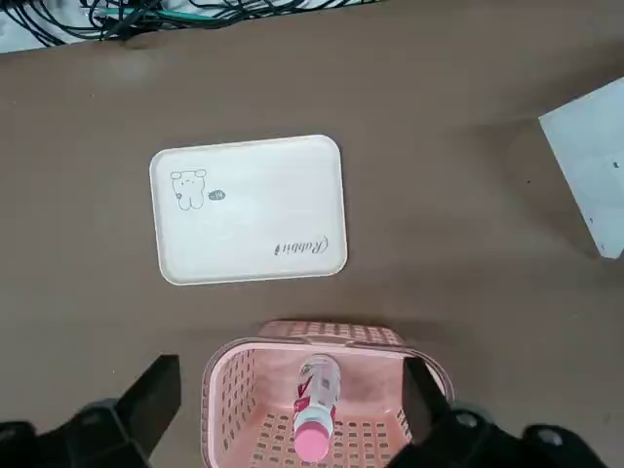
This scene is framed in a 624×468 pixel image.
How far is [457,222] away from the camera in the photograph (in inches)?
23.33

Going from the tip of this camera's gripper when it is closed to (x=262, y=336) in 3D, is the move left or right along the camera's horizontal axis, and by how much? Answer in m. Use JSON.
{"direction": "left", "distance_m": 0.054}

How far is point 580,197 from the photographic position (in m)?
0.56

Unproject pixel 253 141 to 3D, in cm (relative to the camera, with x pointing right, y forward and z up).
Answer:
(-9.5, 60.5, 15.6)

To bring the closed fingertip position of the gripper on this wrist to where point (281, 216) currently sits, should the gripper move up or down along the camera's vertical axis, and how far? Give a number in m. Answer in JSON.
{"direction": "up", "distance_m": 0.087}

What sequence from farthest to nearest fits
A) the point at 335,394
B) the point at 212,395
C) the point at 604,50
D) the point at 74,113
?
the point at 74,113 → the point at 604,50 → the point at 335,394 → the point at 212,395

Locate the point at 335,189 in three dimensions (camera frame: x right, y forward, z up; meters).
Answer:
(0.035, 0.600, 0.079)

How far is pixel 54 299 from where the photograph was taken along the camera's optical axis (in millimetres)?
648

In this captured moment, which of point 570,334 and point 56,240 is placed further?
point 56,240

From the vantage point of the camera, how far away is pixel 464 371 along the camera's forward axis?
23.88 inches

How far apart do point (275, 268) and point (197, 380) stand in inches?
9.29

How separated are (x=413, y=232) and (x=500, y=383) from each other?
0.28 meters

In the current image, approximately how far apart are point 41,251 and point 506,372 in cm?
80.1

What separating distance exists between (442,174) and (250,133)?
31.0cm

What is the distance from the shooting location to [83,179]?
63.0 cm

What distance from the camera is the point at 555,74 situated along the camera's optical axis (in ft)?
1.86

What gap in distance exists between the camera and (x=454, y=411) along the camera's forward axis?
100 mm

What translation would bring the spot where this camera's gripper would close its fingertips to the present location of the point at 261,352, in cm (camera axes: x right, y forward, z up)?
(-7.7, 46.4, -13.5)

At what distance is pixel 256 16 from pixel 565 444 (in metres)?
0.66

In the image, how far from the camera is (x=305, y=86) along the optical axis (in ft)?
1.95

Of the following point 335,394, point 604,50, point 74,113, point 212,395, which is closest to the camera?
point 212,395

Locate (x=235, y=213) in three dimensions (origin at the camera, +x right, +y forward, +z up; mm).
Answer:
(-127, 615, 43)

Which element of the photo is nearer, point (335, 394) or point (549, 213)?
point (335, 394)

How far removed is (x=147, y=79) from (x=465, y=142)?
0.52m

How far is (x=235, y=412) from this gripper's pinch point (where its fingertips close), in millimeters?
440

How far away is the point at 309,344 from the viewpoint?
0.45m
